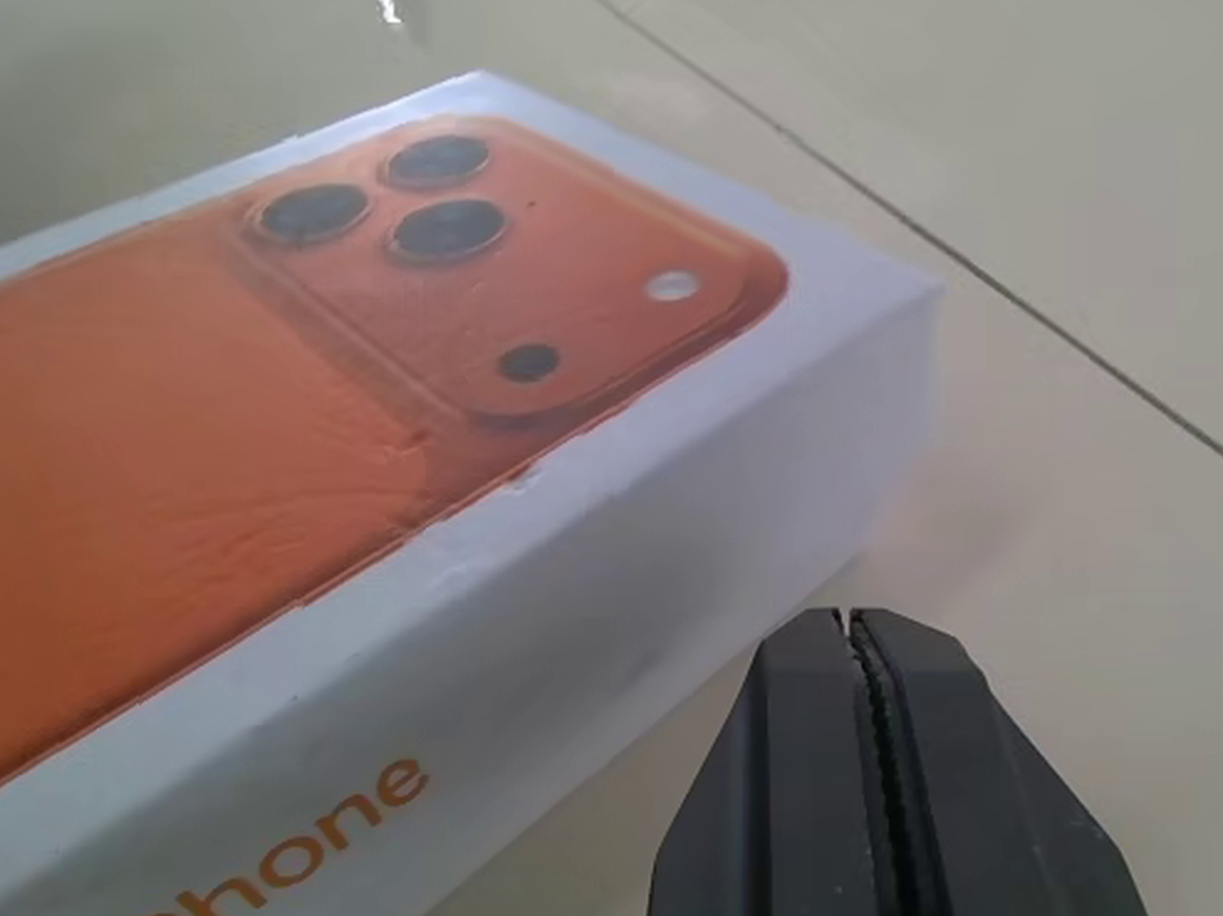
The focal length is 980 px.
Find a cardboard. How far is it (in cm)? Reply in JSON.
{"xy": [726, 454], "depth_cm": 10.8}
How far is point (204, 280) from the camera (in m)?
0.123
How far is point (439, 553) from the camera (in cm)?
9.4
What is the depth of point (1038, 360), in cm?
18.3
